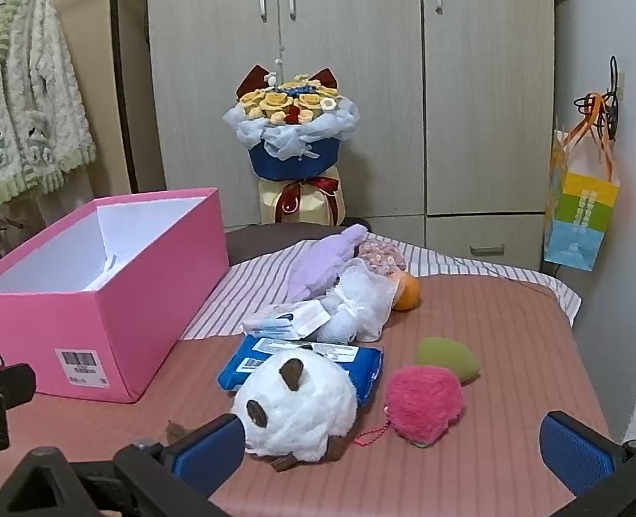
1. Pick the nearer of the surface at <538, 308> and the panda at <294, 409>. Tell me briefly.
Closer: the panda at <294, 409>
2. Give me the range from the camera to the surface at <163, 108>. Answer in centimetres. Tell me briefly.
About 116 cm from the camera.
3. Need to know the nearer one: the surface at <201, 2> or the surface at <301, 301>. Tell me briefly.
The surface at <301, 301>, it seems.
4. Which is nearer in depth, the surface at <346, 153> or the surface at <483, 273>? Answer in a sentence.
The surface at <483, 273> is closest.
5. Estimate the distance between the camera and the surface at <354, 95>. Answer in centimetres. Tell me briefly.
Around 112 cm.
6. How long would a straight line from the surface at <201, 2> to the panda at <294, 409> be? Answer in centimetres. Tell me briefly.
About 112 cm apart.
7. Judging from the image, how far is the surface at <538, 308> from the surface at <301, 301>? Answer in centimetres. Tell me briefly.
Looks like 26 cm.
